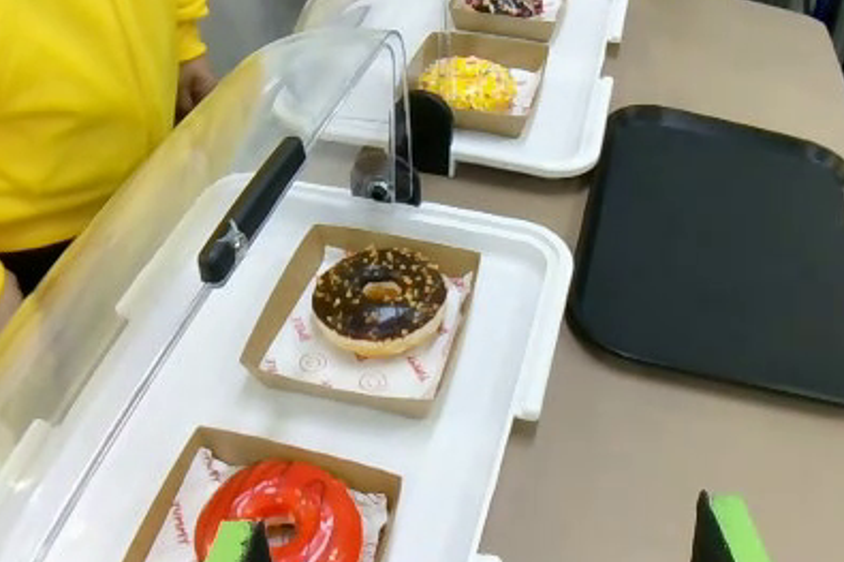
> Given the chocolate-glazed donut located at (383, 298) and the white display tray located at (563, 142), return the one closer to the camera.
The chocolate-glazed donut, I think.
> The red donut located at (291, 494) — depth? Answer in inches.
Its depth is about 15.9 in.
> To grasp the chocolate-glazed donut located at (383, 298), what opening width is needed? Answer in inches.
Probably around 3.5 in.
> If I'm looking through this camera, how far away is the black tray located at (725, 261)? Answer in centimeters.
60.7 cm or so.
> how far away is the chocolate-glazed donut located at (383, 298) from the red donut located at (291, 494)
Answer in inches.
I'd say 6.8 in.
